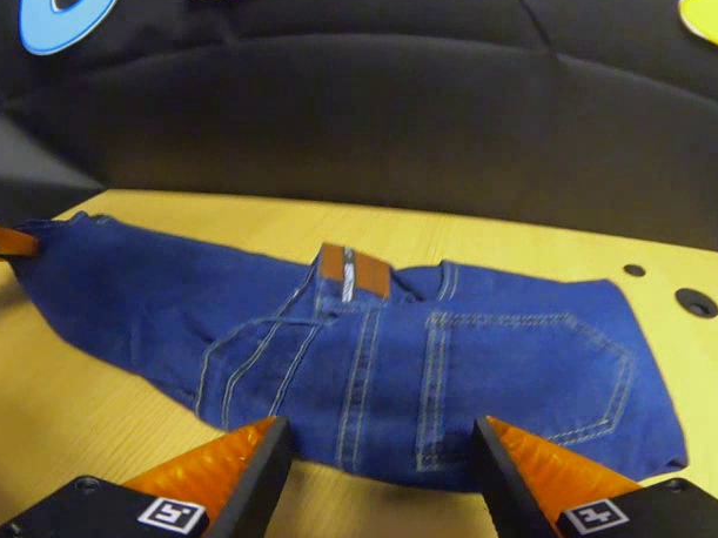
Estimate how far point (x=450, y=169) lies from point (x=401, y=14) in the physical scene. I need it in centimetres. Digits only.
21.9

Is point (x=450, y=169) further away from the camera than point (x=401, y=14)?
Yes.

Compute the depth of point (x=304, y=523) in camera coordinates. I need it in centimetres. Digits only.
15.0

What's the distance to point (x=420, y=122) from the camera position, in centimetres? Digits only.
39.5

